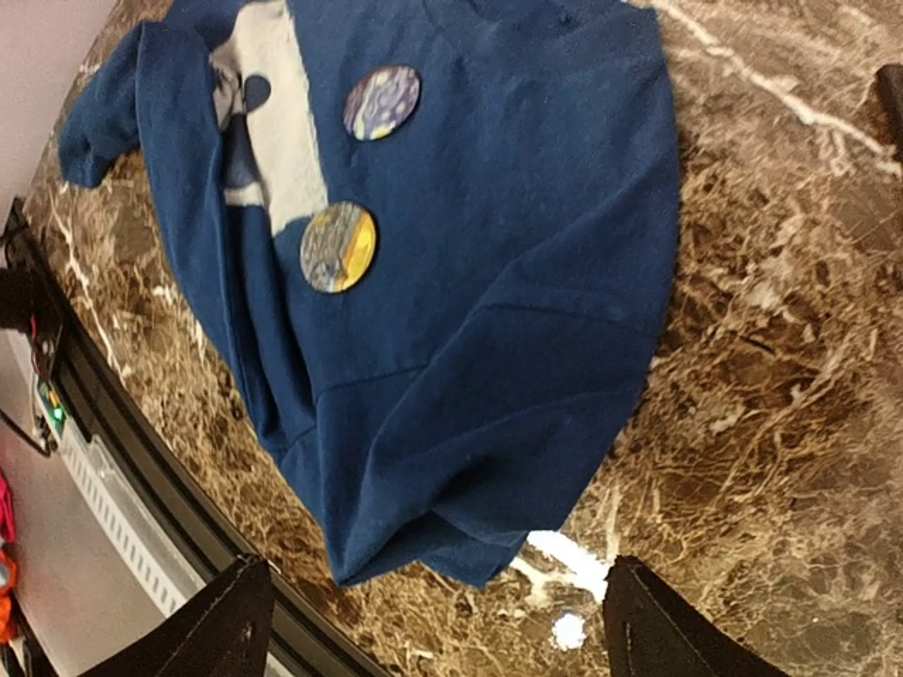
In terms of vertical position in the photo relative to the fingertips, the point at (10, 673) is further down.
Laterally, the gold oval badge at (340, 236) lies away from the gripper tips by 4.7 centimetres to the left.
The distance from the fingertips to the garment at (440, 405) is 6.9 centimetres.
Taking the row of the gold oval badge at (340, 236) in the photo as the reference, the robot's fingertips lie below it.
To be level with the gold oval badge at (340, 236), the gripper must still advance 15.7 centimetres.
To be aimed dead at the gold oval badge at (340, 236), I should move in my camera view up.
